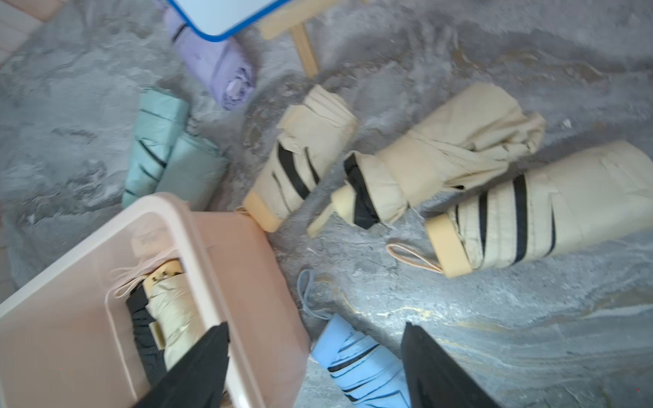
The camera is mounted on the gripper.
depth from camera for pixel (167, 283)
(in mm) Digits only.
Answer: 299
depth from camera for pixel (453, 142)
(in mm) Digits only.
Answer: 200
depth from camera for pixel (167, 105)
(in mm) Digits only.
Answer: 313
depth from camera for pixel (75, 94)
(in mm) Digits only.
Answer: 418
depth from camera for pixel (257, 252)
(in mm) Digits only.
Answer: 268
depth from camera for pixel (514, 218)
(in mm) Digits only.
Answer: 209
